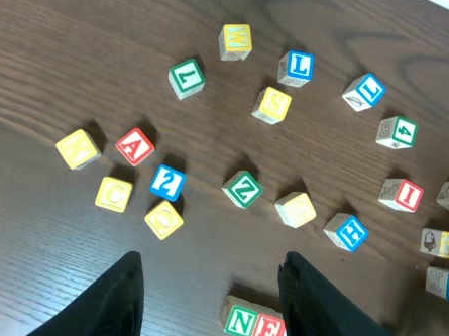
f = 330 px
Along the tool axis, the green-edged cube at x=188, y=80 sits beyond the tool tip by 11 in.
Along where the gripper points, the separation between its tips and the yellow-faced cube at x=80, y=152 is 9 in.
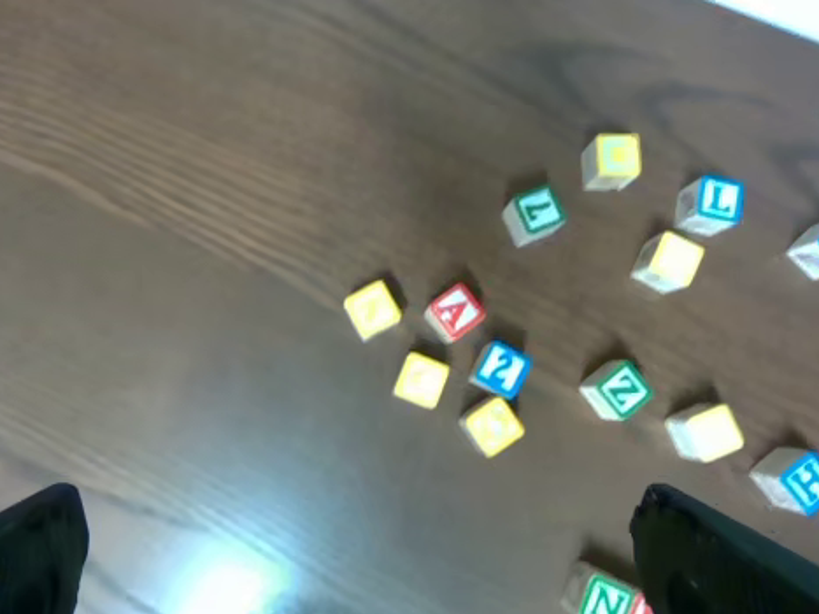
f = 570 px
Along the tool axis, the green-edged cube at x=618, y=393 sits beyond the tool tip by 10 in.
Along where the gripper points, the separation between its tips and the yellow-faced cube at x=493, y=427 is 9 in.
